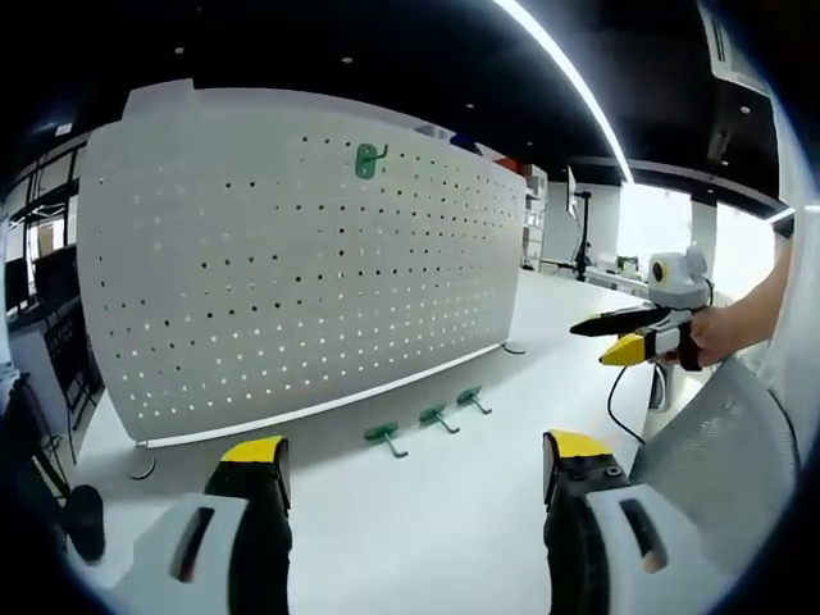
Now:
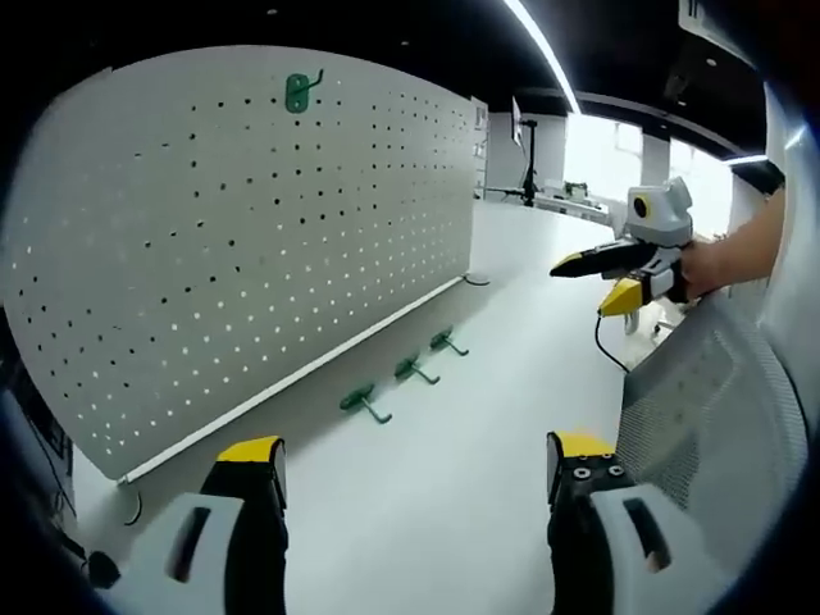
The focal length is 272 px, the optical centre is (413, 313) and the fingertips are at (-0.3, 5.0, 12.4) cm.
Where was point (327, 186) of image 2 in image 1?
[384, 245]
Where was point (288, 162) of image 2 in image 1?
[354, 220]
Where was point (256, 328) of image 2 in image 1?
[306, 355]
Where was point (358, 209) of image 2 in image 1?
[409, 270]
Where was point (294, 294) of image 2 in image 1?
[343, 333]
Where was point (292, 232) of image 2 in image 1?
[350, 281]
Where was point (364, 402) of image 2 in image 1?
[386, 437]
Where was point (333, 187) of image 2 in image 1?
[390, 247]
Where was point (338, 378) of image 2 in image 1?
[367, 414]
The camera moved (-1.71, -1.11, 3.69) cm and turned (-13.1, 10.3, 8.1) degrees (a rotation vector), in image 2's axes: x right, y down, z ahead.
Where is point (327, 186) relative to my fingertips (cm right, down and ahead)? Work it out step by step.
Same point in image 1: (384, 245)
Lens distortion: too large to triangulate
Depth ≈ 25.5 cm
Right of the camera ≈ -9.1 cm
Down from the camera ≈ -13.4 cm
Offset = (right, down, depth) − fingertips = (-9.1, -13.4, 25.5) − (-0.3, 5.0, 12.4) = (-8.8, -18.4, 13.1) cm
Would closing now pinch that exact spot? no
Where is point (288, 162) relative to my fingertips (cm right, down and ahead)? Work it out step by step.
Same point in image 1: (354, 220)
Lens distortion: too large to triangulate
Depth ≈ 20.9 cm
Right of the camera ≈ -11.8 cm
Down from the camera ≈ -14.3 cm
Offset = (right, down, depth) − fingertips = (-11.8, -14.3, 20.9) − (-0.3, 5.0, 12.4) = (-11.5, -19.3, 8.5) cm
Would closing now pinch that exact spot? no
